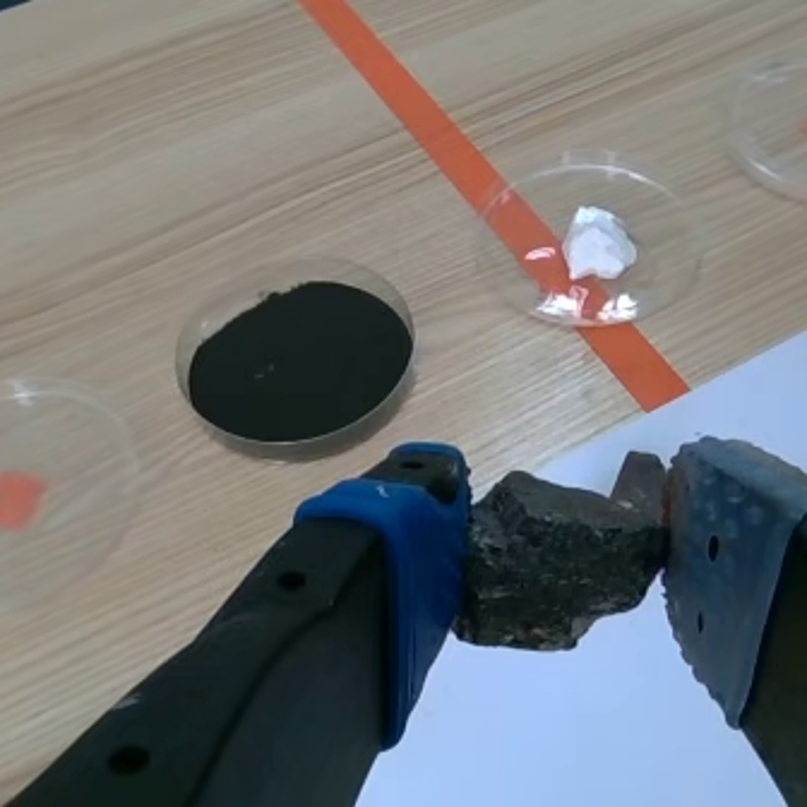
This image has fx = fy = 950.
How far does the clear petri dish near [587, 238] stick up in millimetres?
15mm
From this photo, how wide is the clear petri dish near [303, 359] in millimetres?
91mm
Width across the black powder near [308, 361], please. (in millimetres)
80mm
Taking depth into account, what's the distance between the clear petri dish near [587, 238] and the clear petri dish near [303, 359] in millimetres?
119mm
